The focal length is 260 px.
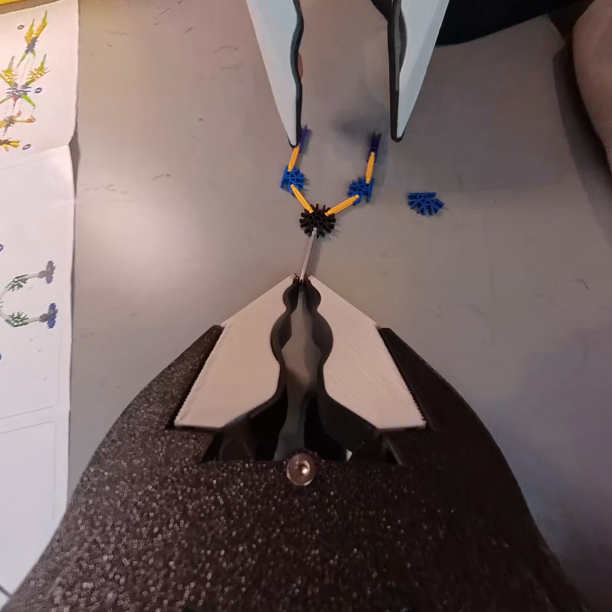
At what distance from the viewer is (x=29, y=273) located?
16.9 cm

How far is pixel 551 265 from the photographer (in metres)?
0.150

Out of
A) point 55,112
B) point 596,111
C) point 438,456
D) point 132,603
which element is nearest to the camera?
point 132,603

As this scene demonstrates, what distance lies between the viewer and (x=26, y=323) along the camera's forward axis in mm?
159

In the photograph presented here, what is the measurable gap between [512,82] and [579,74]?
0.038 meters

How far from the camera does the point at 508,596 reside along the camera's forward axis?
3.8 cm

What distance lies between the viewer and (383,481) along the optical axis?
1.98 inches

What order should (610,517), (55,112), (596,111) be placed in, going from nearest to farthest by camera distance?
(610,517)
(596,111)
(55,112)

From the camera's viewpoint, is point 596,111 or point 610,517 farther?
point 596,111

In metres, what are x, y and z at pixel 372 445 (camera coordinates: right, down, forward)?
(0.016, 0.032, 0.060)

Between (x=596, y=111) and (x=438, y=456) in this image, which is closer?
(x=438, y=456)

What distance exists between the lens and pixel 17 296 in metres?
0.164

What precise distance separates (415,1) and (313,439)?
0.203 meters

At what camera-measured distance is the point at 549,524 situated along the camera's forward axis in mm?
118

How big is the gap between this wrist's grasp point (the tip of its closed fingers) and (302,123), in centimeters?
12.7

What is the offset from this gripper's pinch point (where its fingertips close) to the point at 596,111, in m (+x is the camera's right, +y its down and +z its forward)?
(0.186, -0.110, 0.012)

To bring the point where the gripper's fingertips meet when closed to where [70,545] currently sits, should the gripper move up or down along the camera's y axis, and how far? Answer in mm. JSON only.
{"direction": "down", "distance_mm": 56}

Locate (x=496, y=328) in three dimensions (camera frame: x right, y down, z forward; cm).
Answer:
(10.6, 1.2, 14.3)

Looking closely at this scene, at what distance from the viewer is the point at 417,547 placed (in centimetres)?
4.2

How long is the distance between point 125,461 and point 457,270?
0.172m

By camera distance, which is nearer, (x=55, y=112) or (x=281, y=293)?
(x=281, y=293)

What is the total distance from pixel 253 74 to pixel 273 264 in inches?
6.58

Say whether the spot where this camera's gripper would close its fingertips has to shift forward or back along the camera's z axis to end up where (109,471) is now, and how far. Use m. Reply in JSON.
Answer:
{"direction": "back", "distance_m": 0.098}

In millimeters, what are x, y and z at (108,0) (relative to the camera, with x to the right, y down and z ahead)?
(-185, -286, 240)

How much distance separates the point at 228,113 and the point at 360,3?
0.512 ft

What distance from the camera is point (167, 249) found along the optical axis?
16.9 cm

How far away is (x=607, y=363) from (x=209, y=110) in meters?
0.301
